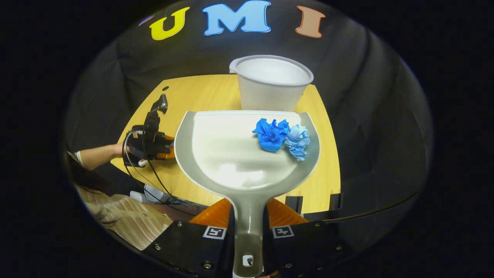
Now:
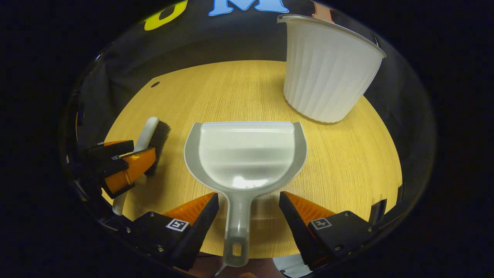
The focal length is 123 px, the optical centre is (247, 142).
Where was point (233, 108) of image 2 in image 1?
hidden
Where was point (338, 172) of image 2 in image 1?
hidden
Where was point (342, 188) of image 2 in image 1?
hidden
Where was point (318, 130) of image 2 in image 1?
hidden
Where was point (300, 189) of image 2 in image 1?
hidden
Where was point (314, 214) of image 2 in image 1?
on the gripper
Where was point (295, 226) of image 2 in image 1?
on the gripper
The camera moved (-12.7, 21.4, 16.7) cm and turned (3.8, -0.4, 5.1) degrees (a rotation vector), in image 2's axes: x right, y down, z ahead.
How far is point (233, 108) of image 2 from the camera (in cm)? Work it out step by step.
Same point in image 1: hidden, so can't triangulate
Depth ≈ 26.8 cm
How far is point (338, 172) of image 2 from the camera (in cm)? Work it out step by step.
Same point in image 1: hidden, so can't triangulate
Depth ≈ 18.3 cm
